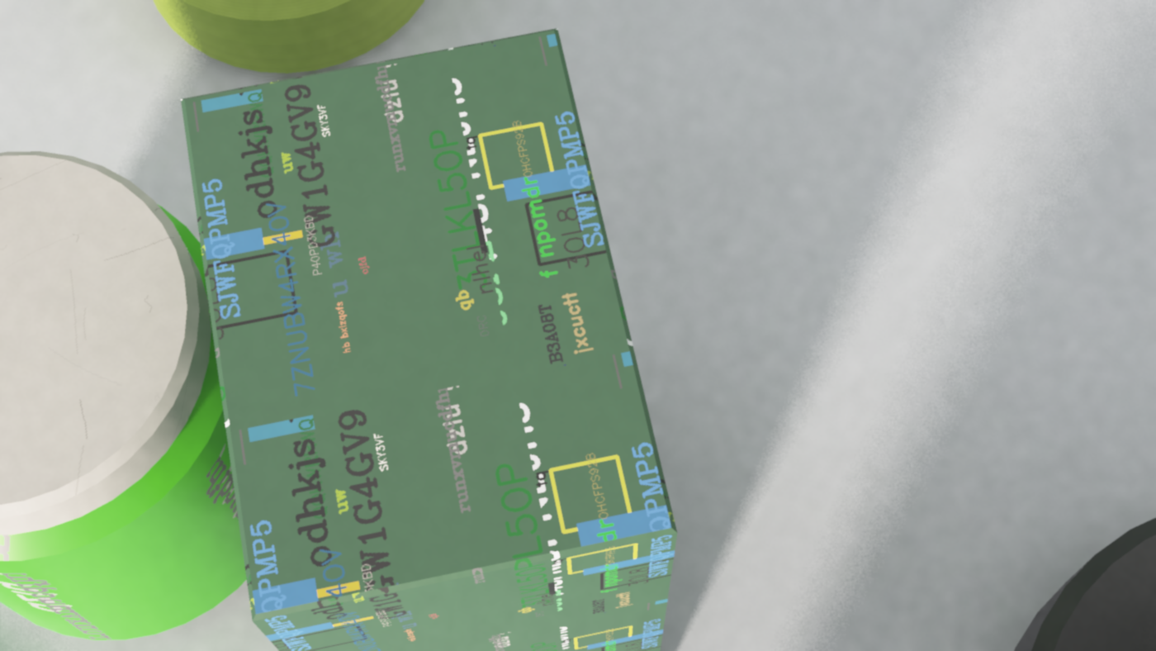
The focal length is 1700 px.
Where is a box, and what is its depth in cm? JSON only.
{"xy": [428, 360], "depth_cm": 27.9}
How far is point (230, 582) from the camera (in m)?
0.409
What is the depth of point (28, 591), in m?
0.364
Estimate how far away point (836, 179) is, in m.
0.462
